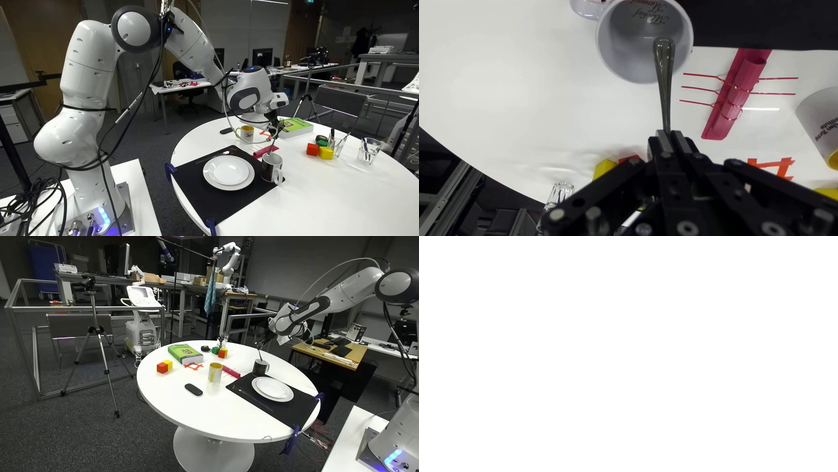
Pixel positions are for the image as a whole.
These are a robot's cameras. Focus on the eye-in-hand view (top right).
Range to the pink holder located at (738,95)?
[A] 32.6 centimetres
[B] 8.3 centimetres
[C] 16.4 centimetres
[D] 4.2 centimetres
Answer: A
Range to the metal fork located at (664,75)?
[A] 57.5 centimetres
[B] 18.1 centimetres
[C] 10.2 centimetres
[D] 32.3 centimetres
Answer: B
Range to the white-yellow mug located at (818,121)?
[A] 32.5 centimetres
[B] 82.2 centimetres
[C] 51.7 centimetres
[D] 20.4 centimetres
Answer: A
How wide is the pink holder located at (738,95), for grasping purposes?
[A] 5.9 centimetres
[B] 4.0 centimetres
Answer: B
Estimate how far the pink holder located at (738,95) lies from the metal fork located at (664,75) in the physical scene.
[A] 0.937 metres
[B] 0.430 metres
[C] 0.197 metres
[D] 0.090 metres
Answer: C
